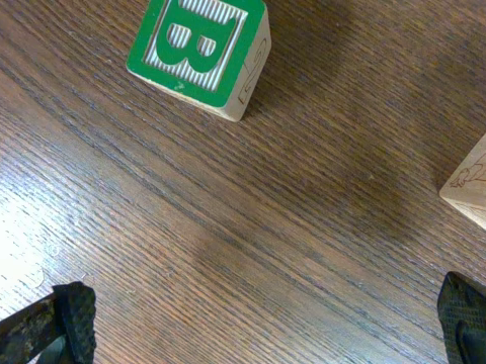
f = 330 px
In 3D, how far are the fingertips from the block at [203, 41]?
It's 7.3 cm.

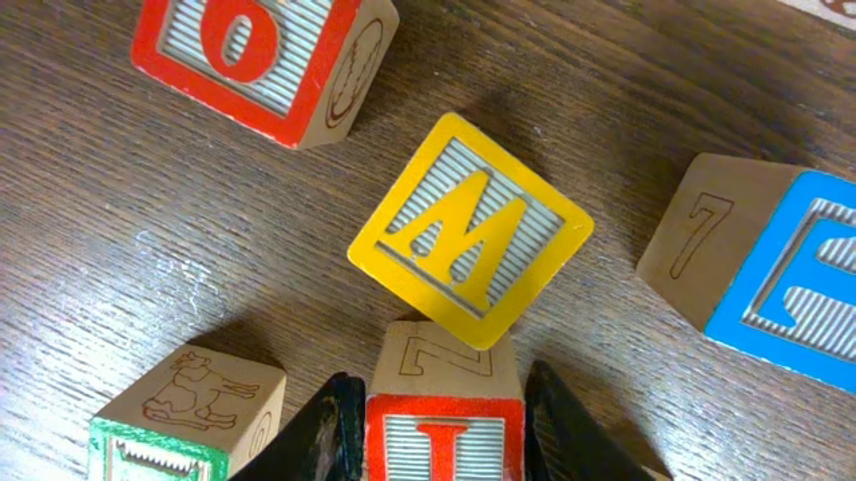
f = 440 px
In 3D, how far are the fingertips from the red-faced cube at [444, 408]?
It's 1.9 cm.

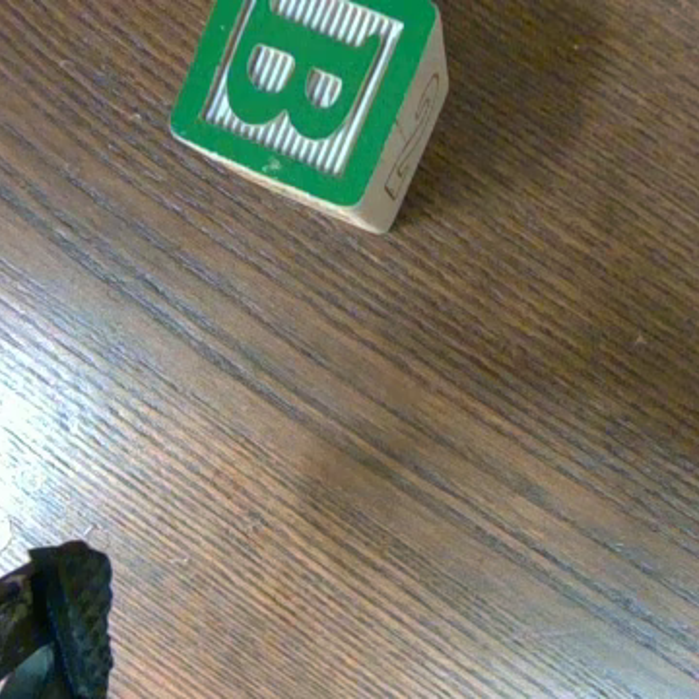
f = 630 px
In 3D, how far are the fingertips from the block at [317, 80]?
It's 7.3 cm.

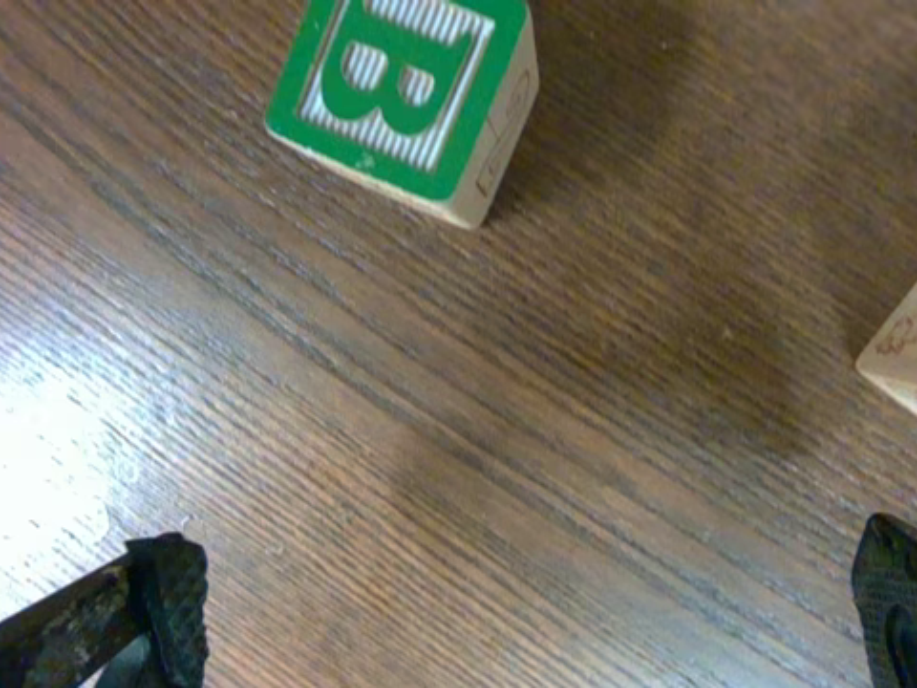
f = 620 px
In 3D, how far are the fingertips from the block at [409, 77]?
It's 7.3 cm.

